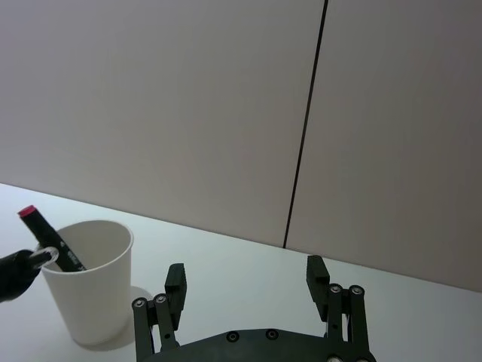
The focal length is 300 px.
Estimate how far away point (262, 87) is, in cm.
40.7
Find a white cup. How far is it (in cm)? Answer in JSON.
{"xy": [93, 297], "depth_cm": 27.5}
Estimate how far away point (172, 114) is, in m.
0.456
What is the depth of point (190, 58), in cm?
41.4
